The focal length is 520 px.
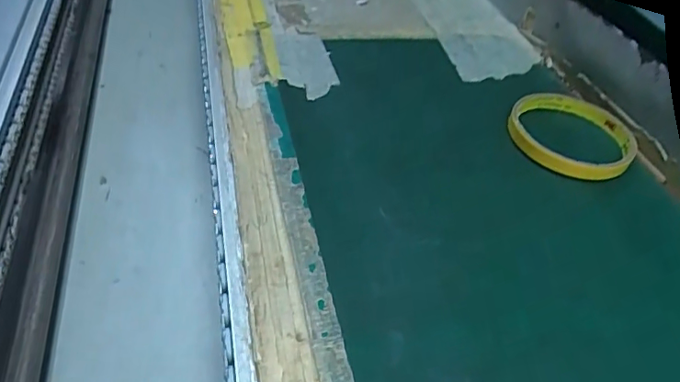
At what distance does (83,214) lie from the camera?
0.429 meters

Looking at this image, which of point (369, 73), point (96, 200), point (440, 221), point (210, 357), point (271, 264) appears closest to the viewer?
point (271, 264)

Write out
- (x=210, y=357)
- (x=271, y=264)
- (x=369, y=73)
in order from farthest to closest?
1. (x=369, y=73)
2. (x=210, y=357)
3. (x=271, y=264)

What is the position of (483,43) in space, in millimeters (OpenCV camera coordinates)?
(121, -125, 440)

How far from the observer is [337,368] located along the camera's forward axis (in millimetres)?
219

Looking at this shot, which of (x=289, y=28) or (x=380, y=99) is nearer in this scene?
(x=380, y=99)

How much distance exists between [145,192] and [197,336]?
0.525 feet

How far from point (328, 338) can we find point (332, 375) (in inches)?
0.64

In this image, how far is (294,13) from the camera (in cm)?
43.6

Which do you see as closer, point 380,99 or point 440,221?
point 440,221

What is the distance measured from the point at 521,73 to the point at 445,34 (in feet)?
0.237

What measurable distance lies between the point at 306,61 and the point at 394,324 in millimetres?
221

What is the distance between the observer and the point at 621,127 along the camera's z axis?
0.357 m

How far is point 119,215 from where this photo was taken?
43.7cm

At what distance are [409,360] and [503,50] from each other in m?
0.305

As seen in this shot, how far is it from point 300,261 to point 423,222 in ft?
0.247

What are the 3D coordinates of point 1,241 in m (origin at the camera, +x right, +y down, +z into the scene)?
(-0.196, 0.029, 0.302)

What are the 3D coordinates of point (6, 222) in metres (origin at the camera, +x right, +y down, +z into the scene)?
(-0.199, 0.019, 0.312)

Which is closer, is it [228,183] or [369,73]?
[228,183]

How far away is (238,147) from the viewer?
31.4cm

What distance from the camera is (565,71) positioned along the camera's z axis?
0.409 meters

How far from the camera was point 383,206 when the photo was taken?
0.296 m

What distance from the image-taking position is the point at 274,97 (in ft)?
1.154
